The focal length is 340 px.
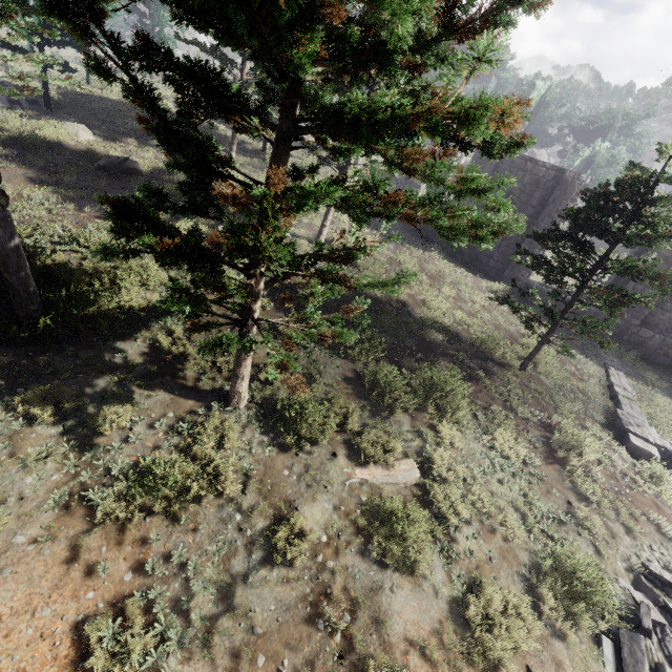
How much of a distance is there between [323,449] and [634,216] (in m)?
10.3

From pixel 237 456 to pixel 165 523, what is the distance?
155cm

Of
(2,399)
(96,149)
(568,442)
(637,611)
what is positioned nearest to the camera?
(2,399)

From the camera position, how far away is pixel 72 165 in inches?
570

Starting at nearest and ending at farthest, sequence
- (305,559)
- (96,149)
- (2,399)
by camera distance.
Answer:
(305,559)
(2,399)
(96,149)

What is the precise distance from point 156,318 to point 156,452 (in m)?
4.02

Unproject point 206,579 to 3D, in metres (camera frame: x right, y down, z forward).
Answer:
(-1.92, 3.59, 4.97)

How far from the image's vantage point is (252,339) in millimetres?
5441

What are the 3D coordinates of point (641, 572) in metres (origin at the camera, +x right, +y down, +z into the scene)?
(7.02, 5.45, 7.73)

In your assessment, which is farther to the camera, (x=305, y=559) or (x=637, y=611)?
(x=637, y=611)

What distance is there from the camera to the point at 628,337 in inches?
741

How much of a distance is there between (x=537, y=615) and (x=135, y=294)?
11.3 m

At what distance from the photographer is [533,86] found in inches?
1844

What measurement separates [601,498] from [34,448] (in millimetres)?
12673

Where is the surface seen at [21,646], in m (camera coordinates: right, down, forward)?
(-3.68, 3.63, 3.93)

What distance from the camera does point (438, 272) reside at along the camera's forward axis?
17.6 metres

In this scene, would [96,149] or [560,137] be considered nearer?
[96,149]

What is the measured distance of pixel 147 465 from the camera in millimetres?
5855

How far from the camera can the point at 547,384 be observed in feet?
42.4

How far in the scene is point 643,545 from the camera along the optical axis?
8281mm

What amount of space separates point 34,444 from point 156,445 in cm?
181

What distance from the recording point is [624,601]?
694 cm

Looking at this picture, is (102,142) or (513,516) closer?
(513,516)
